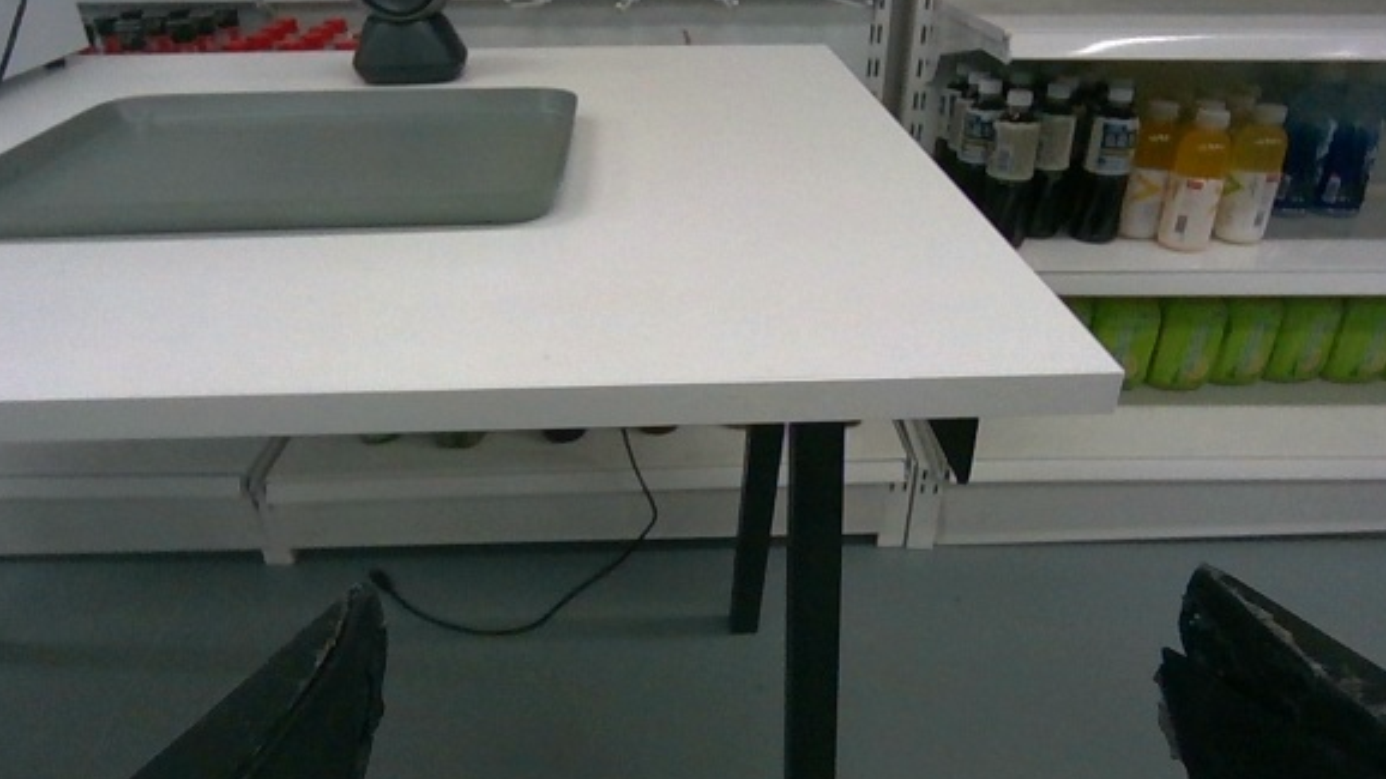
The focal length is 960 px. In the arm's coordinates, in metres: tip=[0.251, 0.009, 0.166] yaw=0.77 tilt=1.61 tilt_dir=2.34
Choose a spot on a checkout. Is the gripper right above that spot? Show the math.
Checkout: at (742, 288)
Going straight down, the gripper lands: below the picture
Offset right in the picture ≈ 0.011 m
Offset up in the picture ≈ 0.364 m
Picture right, in the arm's axes = (cos(yaw), sin(yaw)) = (cos(0.77), sin(0.77)) = (0.718, 0.696)
Picture up, in the arm's axes = (-sin(yaw), cos(yaw)) = (-0.696, 0.718)
Move = offset right × picture right + offset up × picture up = 0.011 × (0.718, 0.696) + 0.364 × (-0.696, 0.718) = (-0.245, 0.269) m
Target = tip + move = (0.251, 0.009) + (-0.245, 0.269) = (0.006, 0.278) m
Length of the move = √((-0.245)² + 0.269²) = 0.364 m
Lined up (within 0.02 m)? 0.364 ≥ 0.02, so no
